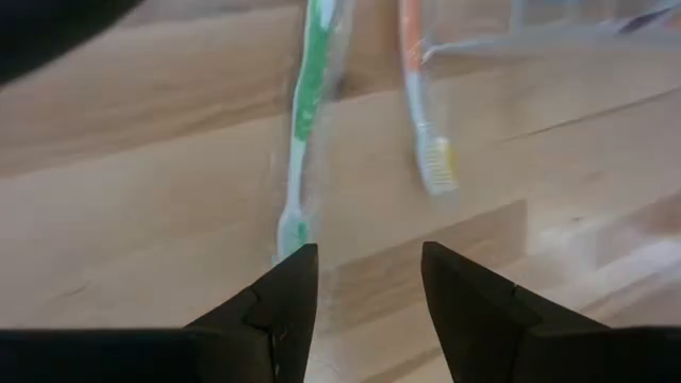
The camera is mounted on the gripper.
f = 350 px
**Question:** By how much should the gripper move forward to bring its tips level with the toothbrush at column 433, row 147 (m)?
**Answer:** 0.10 meters.

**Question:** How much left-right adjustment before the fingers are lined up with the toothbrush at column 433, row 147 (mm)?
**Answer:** Right 41 millimeters.

